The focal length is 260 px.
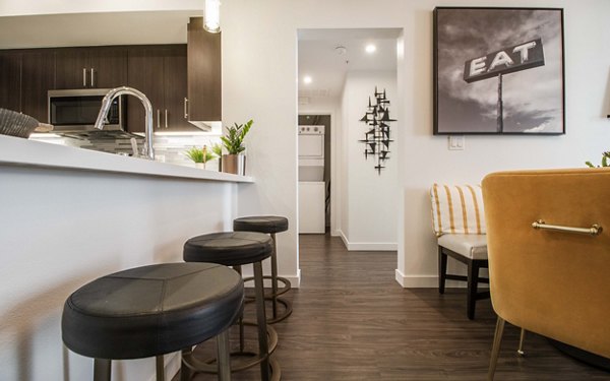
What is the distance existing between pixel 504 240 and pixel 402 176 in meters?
1.36

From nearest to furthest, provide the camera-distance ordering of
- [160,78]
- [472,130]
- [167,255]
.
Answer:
[167,255] < [472,130] < [160,78]

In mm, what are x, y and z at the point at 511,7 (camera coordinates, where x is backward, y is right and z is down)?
(-2109, 1663, -1471)

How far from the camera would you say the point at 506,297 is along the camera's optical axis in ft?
3.05

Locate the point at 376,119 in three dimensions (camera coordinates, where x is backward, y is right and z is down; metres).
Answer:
(-3.52, 0.96, -0.95)

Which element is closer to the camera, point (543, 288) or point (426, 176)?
point (543, 288)

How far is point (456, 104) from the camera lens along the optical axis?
2.11 meters

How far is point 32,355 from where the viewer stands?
0.59 meters

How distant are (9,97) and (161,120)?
166cm

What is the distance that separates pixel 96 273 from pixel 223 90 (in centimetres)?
185

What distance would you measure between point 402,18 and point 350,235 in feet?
7.94

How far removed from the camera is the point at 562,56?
2.10 m

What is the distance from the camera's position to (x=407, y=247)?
2.19 meters

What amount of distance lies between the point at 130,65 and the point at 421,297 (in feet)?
11.9

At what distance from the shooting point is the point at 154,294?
1.60ft

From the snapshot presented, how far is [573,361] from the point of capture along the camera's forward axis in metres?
1.26

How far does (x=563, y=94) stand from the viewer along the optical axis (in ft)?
6.89

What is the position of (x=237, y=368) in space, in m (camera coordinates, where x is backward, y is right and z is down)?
(-0.96, -0.25, 0.65)

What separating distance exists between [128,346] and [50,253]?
1.35 feet

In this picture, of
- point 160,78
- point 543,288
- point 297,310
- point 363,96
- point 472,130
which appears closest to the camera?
point 543,288

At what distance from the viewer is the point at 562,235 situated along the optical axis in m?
0.77

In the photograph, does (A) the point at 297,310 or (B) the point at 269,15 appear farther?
(B) the point at 269,15

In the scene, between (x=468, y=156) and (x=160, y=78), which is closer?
(x=468, y=156)
